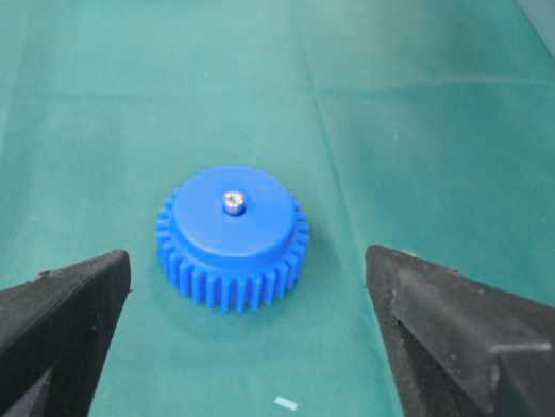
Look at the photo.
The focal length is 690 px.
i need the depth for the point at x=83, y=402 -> The point at x=83, y=402 sits 12.3 cm from the camera.
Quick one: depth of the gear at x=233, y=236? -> The gear at x=233, y=236 sits 39.5 cm from the camera.
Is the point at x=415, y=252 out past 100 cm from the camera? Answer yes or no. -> No
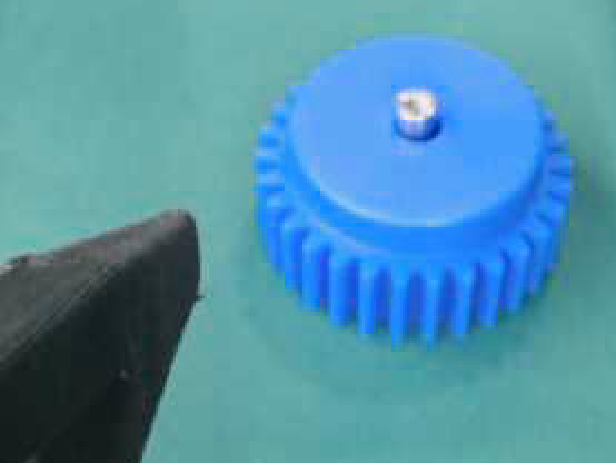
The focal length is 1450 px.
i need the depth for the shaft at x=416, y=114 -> The shaft at x=416, y=114 sits 40.4 cm from the camera.
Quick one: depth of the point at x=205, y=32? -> The point at x=205, y=32 sits 48.6 cm from the camera.
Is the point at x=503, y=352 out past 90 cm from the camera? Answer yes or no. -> No
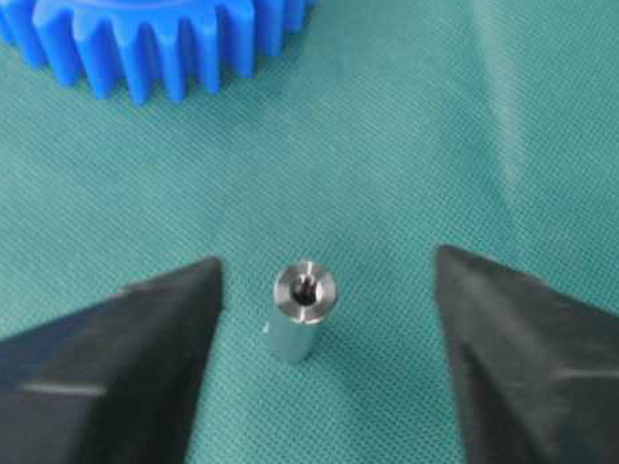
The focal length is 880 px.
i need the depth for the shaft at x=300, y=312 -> The shaft at x=300, y=312 sits 15.6 cm from the camera.
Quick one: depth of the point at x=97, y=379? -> The point at x=97, y=379 sits 9.5 cm from the camera.
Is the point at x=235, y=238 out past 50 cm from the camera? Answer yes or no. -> No
